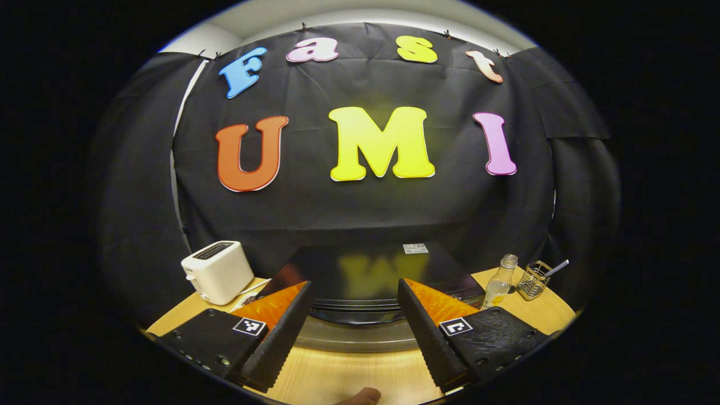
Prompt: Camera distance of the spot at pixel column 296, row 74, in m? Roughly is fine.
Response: 0.52 meters

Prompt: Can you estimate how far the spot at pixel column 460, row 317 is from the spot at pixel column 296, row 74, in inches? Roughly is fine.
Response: 34 inches

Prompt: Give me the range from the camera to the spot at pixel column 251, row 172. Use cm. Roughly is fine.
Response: 55 centimeters

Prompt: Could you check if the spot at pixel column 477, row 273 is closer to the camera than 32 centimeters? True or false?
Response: false

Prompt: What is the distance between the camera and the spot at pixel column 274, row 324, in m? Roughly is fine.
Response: 0.07 meters

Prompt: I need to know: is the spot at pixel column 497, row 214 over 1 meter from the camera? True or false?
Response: false

